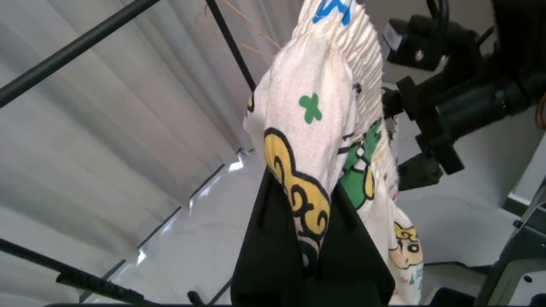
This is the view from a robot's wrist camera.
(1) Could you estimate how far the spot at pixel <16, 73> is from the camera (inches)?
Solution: Approx. 38.4 inches
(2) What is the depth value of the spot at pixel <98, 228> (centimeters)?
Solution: Approx. 142.6 centimeters
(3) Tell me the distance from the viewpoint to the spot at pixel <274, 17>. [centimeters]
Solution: Approx. 153.5 centimeters
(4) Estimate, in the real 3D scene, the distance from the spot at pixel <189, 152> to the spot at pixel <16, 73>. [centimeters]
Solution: Approx. 83.1 centimeters
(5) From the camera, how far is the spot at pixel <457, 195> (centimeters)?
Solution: Approx. 118.0 centimeters
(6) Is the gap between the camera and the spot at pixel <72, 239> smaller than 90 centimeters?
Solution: No
